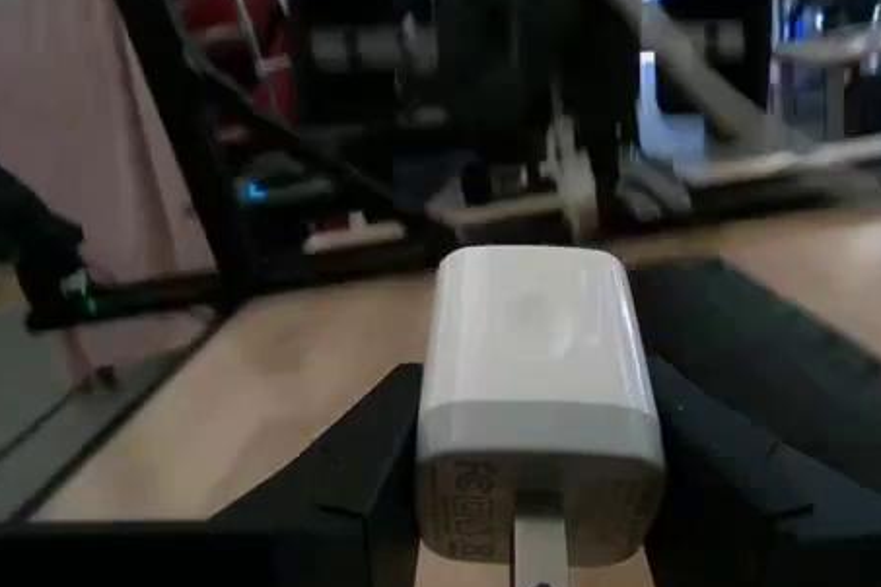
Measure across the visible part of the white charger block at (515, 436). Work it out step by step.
Actual span ≈ 3.0 cm
Edge pixels: (417, 436), (660, 436)
Span in pixels = 660 − 417 = 243 px
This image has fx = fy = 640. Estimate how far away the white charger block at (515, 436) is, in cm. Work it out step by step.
Distance from the camera = focal length × actual span ÷ span in pixels = 640 × 3.0 ÷ 243 = 7.9 cm
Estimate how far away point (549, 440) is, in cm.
7.8
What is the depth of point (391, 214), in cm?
63.4
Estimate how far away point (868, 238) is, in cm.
49.6
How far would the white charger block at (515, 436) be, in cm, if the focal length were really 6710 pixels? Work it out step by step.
Distance from the camera = focal length × actual span ÷ span in pixels = 6710 × 3.0 ÷ 243 = 82.8 cm
